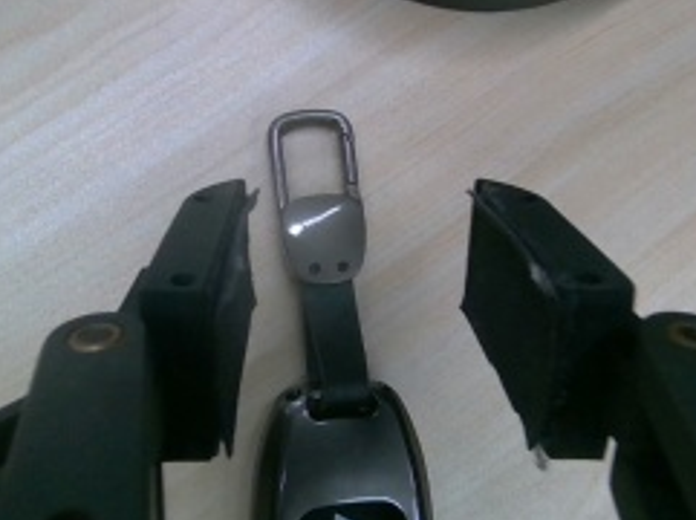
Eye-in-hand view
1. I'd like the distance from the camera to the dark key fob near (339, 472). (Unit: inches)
5.2 in or so.
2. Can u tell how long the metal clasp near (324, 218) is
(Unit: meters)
It's about 0.043 m long.
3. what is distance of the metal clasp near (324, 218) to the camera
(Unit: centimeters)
14.6 cm from the camera.
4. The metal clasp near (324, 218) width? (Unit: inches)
Close to 0.8 in.
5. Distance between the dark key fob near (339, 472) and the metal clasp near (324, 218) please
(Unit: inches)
My estimate is 2.2 in.
